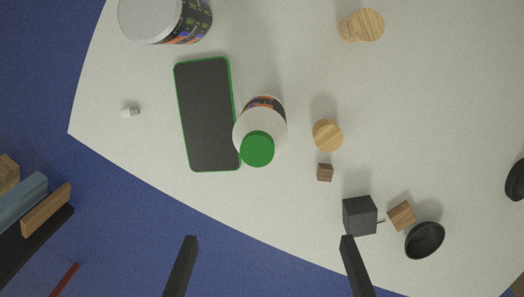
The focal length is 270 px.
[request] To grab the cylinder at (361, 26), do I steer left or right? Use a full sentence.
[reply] To line up with the cylinder at (361, 26), the gripper must shift right.
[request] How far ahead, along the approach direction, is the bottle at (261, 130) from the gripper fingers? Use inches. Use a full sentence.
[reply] For the fingertips to be even with the bottle at (261, 130), the arm must advance 4.9 inches.
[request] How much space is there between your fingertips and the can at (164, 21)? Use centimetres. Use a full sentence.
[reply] The Euclidean distance from the gripper fingertips to the can at (164, 21) is 19.1 centimetres.
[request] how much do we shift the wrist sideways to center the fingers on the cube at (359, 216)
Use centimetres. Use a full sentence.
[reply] Measured sideways from the fingers, the position of the cube at (359, 216) is 12.9 centimetres right.
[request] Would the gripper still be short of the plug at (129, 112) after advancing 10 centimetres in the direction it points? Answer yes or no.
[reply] Yes
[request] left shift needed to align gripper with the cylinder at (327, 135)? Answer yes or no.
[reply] No
